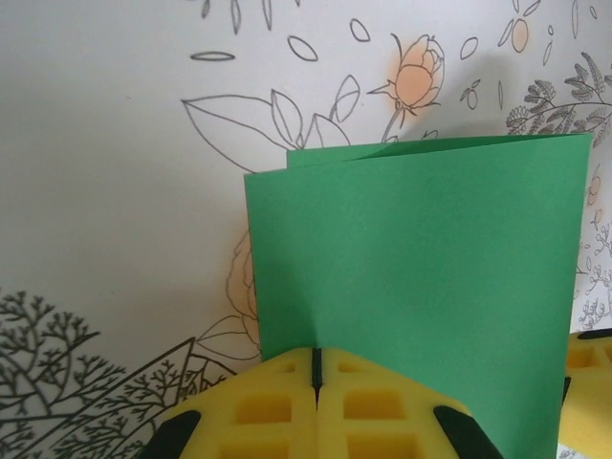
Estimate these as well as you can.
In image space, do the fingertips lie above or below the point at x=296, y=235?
below
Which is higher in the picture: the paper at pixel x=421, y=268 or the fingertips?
the paper at pixel x=421, y=268
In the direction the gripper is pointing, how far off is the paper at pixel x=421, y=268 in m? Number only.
0.014
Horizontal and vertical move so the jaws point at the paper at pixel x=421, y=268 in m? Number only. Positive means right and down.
(+0.028, -0.020)
